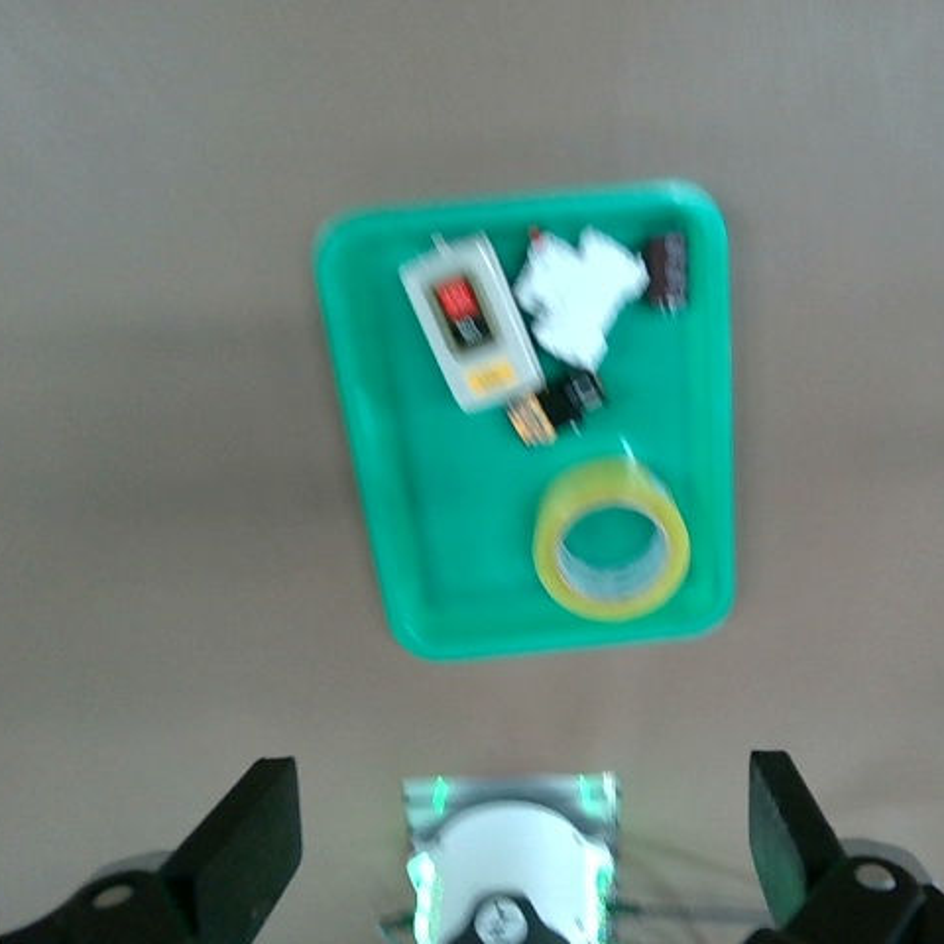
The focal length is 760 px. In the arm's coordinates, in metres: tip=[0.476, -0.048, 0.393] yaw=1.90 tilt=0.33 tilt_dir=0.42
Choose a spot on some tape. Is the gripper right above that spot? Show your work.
Tape: at (612, 594)
Going straight down, the gripper lands at: (540, 345)
Offset right in the image: about 0.047 m
Offset up in the image: about -0.185 m
Image right, in the arm's axes = (cos(yaw), sin(yaw)) = (cos(1.90), sin(1.90)) = (-0.323, 0.946)
Image up, in the arm's axes = (-sin(yaw), cos(yaw)) = (-0.946, -0.323)
Move = offset right * image right + offset up * image up = 0.047 * (-0.323, 0.946) + (-0.185) * (-0.946, -0.323) = (0.160, 0.104) m
New position = tip + move = (0.476, -0.048) + (0.160, 0.104) = (0.636, 0.056) m
Distance to move = sqrt(0.160^2 + 0.104^2) = 0.191 m
Lined up (within 0.02 m)? 0.191 >= 0.02, so no
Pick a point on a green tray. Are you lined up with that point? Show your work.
Green tray: at (449, 482)
Going straight down, the gripper lands at: (540, 345)
Offset right in the image: about -0.071 m
Offset up in the image: about -0.107 m
Image right, in the arm's axes = (cos(yaw), sin(yaw)) = (cos(1.90), sin(1.90)) = (-0.323, 0.946)
Image up, in the arm's axes = (-sin(yaw), cos(yaw)) = (-0.946, -0.323)
Move = offset right * image right + offset up * image up = -0.071 * (-0.323, 0.946) + (-0.107) * (-0.946, -0.323) = (0.124, -0.033) m
New position = tip + move = (0.476, -0.048) + (0.124, -0.033) = (0.600, -0.081) m
Distance to move = sqrt(0.124^2 + (-0.033)^2) = 0.128 m
Lined up (within 0.02 m)? 0.128 >= 0.02, so no
